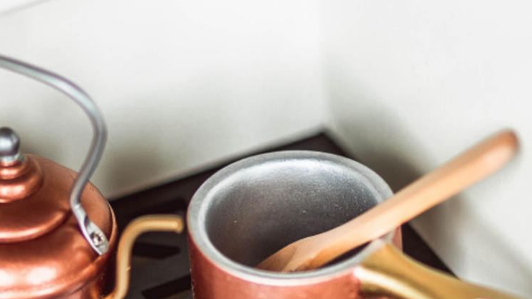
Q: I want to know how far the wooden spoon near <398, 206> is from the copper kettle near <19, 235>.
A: Roughly 3.3 cm in a straight line.
